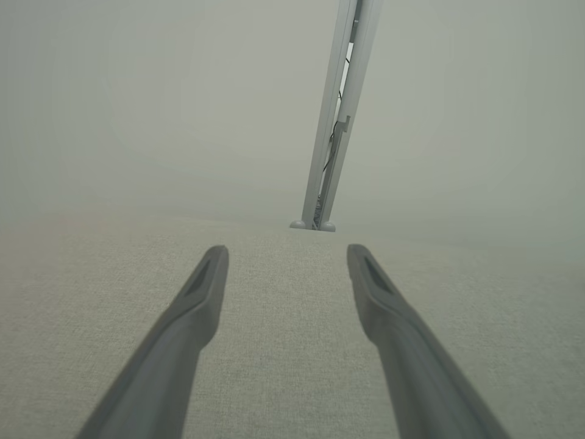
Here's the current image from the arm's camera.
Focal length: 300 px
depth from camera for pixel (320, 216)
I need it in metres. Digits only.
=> 0.741
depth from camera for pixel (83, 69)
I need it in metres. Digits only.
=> 0.563
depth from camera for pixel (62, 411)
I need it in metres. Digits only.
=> 0.182
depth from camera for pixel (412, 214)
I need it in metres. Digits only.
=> 0.741
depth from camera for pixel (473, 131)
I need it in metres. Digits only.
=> 0.645
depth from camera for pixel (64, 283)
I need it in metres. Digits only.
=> 0.282
